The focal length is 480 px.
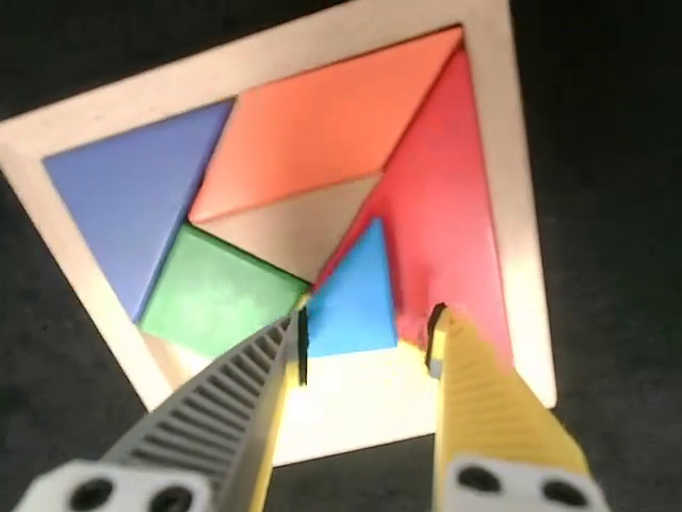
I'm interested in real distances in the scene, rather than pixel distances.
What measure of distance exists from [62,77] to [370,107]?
75mm

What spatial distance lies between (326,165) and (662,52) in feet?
0.265

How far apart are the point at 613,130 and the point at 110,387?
164mm

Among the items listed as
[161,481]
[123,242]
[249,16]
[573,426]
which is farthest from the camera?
[573,426]

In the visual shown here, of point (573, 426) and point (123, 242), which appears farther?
point (573, 426)

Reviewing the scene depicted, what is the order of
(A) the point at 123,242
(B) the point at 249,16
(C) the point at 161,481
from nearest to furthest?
(C) the point at 161,481 < (B) the point at 249,16 < (A) the point at 123,242

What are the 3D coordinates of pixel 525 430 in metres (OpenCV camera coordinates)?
(0.034, 0.032, 0.086)

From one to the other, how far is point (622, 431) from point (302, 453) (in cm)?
10.6

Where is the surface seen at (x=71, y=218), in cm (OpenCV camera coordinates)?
(-6.8, -0.8, 12.8)

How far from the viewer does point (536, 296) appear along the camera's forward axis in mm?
133

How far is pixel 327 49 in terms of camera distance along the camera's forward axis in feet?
0.354

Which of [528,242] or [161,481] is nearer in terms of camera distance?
[161,481]

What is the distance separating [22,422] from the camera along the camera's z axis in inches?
6.65

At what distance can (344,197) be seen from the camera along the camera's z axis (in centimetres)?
12.4

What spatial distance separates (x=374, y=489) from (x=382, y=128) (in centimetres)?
12.9

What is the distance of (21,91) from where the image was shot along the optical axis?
4.70 inches

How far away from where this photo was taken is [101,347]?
0.153 m

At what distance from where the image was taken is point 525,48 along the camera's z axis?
11.0 centimetres

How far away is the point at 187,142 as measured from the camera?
0.119 metres

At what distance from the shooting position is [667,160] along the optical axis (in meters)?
0.120

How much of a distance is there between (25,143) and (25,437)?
0.111 meters

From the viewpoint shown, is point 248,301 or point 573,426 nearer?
point 248,301

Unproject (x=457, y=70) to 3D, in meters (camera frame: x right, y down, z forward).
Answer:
(0.029, -0.040, 0.108)
